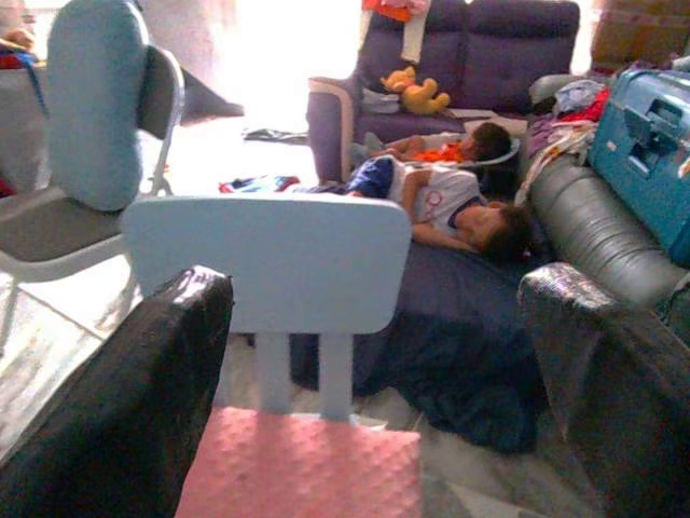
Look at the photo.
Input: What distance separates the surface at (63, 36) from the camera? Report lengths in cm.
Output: Approximately 89.1 centimetres.
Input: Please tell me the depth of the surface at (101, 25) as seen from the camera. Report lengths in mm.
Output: I'd estimate 858 millimetres.
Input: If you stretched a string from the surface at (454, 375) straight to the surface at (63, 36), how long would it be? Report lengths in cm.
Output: Roughly 108.2 centimetres in a straight line.
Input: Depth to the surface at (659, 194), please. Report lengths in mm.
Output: 834 millimetres from the camera.
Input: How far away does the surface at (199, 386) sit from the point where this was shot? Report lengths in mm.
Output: I'd say 82 millimetres.
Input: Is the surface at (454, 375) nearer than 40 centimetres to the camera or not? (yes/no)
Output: no
